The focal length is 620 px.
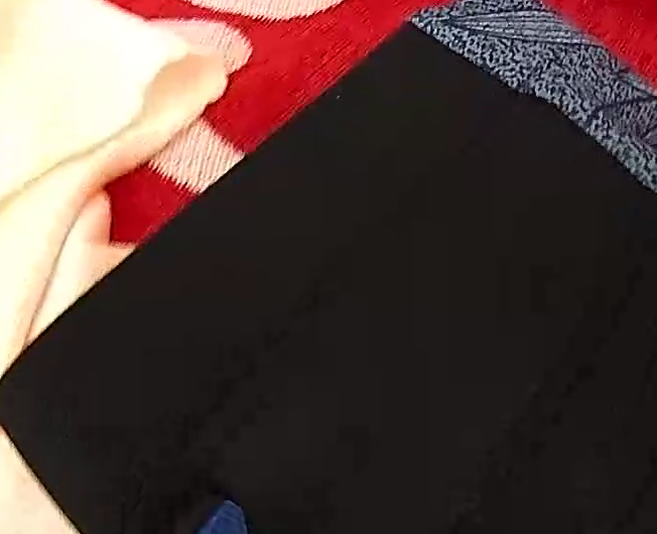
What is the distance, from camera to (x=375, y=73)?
0.529 feet

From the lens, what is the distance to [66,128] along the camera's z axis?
0.602 ft

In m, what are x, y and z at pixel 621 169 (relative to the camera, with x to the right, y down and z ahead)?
(0.075, -0.027, 0.145)

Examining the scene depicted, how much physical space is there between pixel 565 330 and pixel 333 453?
5.9 centimetres

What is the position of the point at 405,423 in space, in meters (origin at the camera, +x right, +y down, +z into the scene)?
(0.015, 0.032, 0.123)

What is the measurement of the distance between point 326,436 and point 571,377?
55 millimetres

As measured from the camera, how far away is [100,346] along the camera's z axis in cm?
13.2

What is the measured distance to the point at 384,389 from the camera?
0.126 meters

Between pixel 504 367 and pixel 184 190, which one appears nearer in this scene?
pixel 504 367

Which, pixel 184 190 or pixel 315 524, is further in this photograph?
pixel 184 190

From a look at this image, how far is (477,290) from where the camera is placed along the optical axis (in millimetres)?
134

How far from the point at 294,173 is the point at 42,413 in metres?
0.082

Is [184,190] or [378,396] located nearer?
[378,396]

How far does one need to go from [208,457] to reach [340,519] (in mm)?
30

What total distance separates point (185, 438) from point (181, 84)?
0.118 meters

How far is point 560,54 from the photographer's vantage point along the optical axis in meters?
0.160

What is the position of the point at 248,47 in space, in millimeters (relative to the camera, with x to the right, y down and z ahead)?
(-31, -76, 207)

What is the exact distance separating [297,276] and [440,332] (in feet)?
0.111

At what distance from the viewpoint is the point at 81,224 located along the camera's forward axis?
0.545 feet

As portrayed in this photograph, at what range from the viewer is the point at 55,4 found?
8.58 inches

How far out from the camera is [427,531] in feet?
0.372
